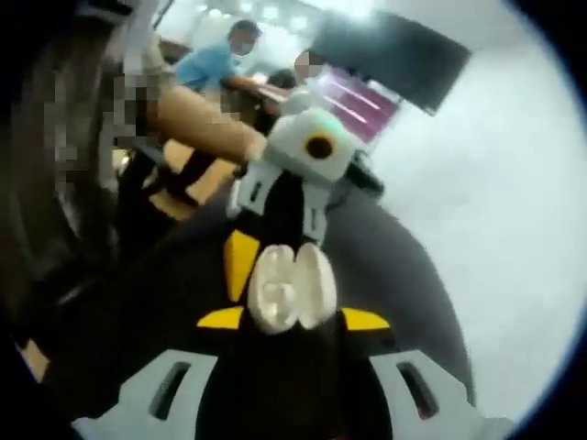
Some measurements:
Subtracting the depth of the point at (305, 364) from that of the point at (396, 136) gives 52.0 inches.
Checking the point at (403, 131) against the point at (407, 334), the farther from the camera turns out to be the point at (403, 131).
The direct distance between the point at (305, 364) and the point at (403, 131) works out to 69.9 inches.
